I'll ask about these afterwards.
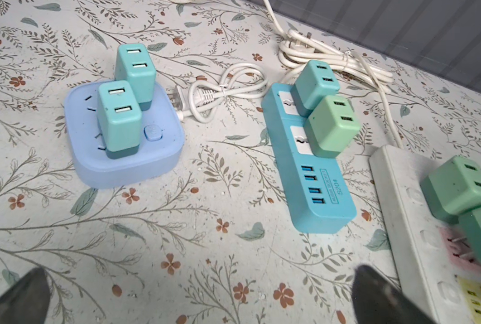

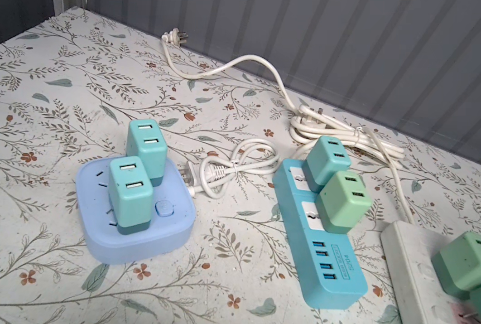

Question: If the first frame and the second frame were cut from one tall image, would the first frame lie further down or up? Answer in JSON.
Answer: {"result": "down"}

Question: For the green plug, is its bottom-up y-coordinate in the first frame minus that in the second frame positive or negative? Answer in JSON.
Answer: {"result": "positive"}

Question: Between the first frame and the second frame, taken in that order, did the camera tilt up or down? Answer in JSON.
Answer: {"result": "up"}

